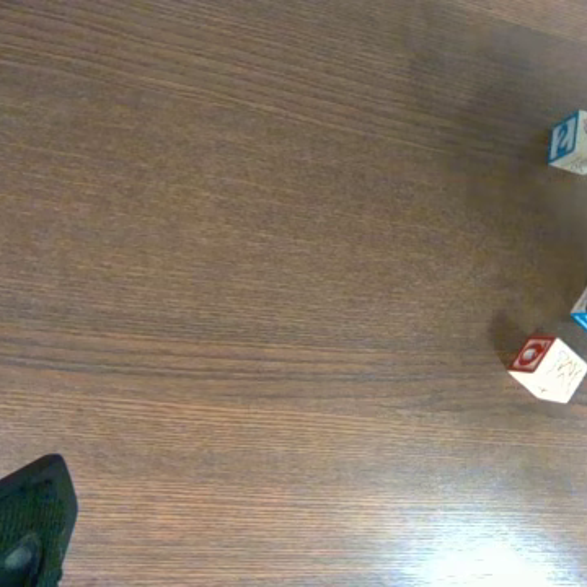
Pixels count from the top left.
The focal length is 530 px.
1. Scanning the image from left to right, would you reach the cube located at [584, 132] before or after the gripper?
After
2. If the cube located at [584, 132] were knocked straight sideways toward the farther of the photo's left and right edges, which edge would it head for, left or right?
Left
